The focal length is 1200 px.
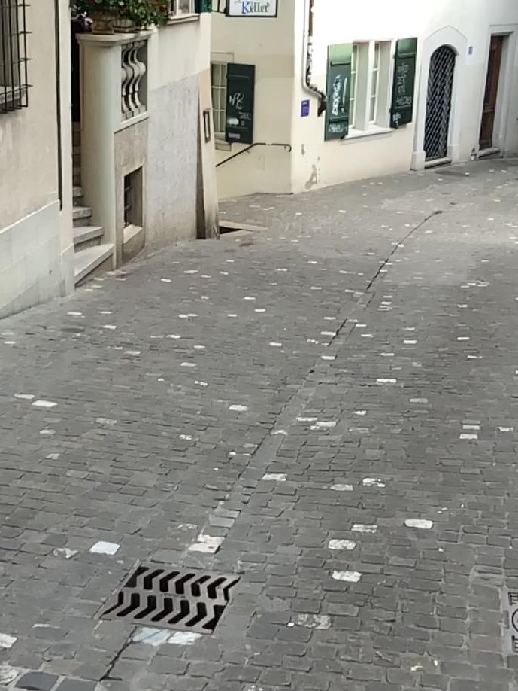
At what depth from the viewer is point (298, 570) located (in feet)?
13.7

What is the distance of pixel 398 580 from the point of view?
4098 millimetres

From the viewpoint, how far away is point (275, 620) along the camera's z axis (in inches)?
148

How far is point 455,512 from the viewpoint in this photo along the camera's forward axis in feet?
15.5

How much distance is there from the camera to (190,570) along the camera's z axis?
4.12 m
